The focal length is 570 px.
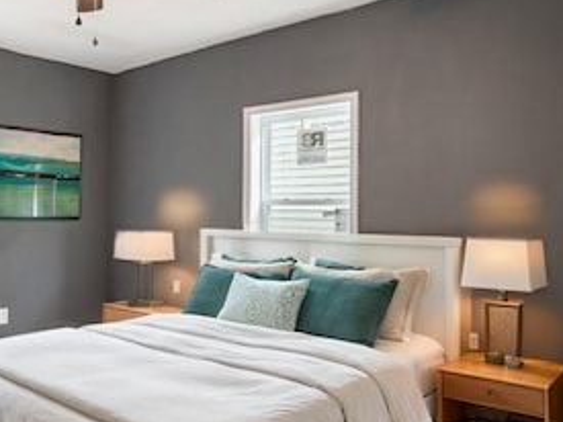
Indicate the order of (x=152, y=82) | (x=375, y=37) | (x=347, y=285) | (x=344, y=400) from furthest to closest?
(x=152, y=82), (x=375, y=37), (x=347, y=285), (x=344, y=400)

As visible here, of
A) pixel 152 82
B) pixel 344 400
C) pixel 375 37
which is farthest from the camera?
pixel 152 82

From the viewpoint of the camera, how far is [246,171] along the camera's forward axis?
460 cm

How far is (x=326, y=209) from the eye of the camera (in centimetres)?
433

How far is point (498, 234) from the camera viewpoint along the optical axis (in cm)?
365

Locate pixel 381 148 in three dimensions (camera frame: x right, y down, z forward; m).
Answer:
(0.61, -0.41, 4.04)

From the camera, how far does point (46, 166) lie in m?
4.85

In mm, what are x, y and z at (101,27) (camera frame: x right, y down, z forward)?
(-1383, -1405, 4193)

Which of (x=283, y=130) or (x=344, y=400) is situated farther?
(x=283, y=130)

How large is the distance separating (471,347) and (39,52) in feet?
13.0

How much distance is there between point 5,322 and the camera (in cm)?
451

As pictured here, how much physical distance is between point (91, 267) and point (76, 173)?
36.6 inches

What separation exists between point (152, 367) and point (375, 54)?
2611 millimetres

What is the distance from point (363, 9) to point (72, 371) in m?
3.06

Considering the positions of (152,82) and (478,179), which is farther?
(152,82)

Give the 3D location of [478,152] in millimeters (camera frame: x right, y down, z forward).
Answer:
(1087, -341, 3720)

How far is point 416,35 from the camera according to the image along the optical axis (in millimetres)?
3907

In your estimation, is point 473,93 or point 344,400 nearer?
point 344,400

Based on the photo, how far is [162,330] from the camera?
318 cm

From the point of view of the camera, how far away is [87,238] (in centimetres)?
527

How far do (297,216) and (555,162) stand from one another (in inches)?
65.3

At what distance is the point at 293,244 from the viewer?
418 cm

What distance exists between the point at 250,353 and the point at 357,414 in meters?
0.61
